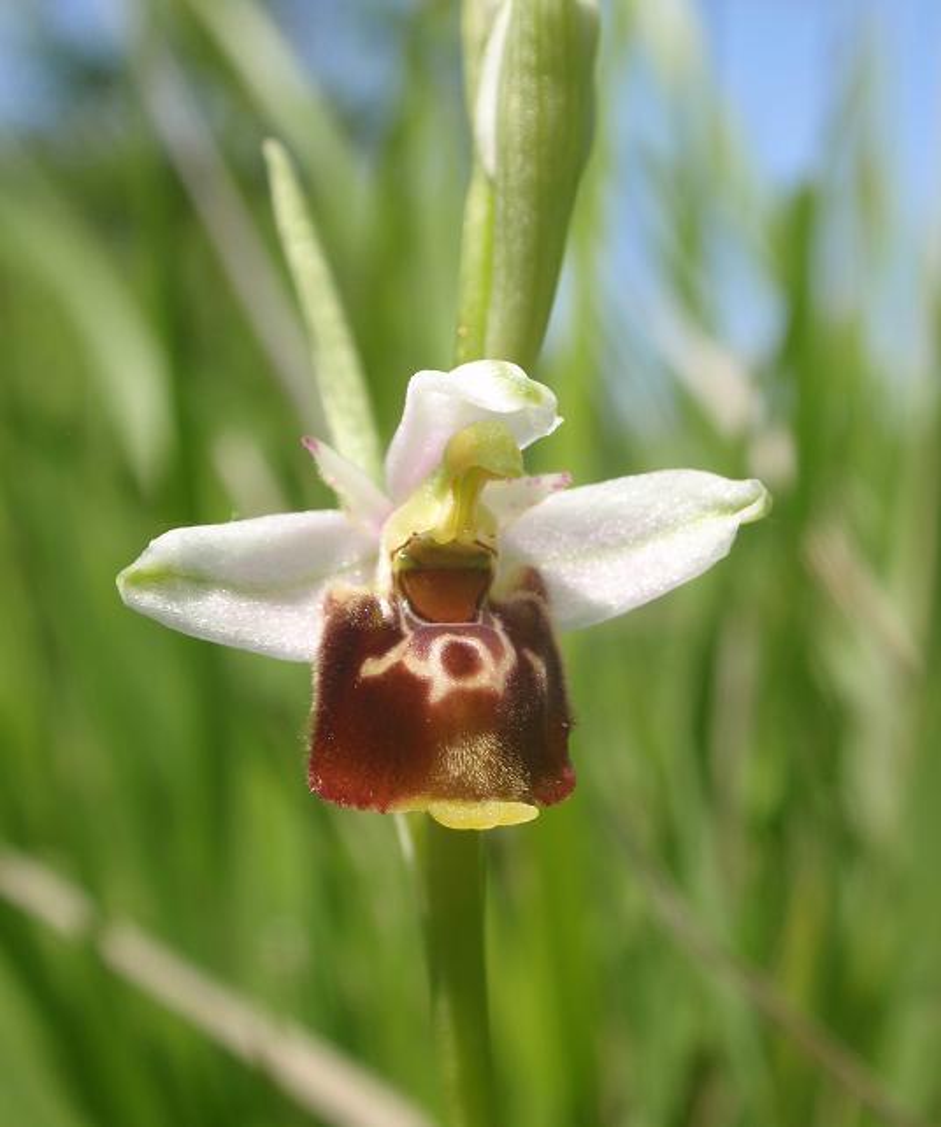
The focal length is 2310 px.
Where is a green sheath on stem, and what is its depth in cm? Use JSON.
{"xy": [322, 320], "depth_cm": 10.8}
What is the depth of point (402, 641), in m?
0.11
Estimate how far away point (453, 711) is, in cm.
10.2
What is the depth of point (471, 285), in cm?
10.7
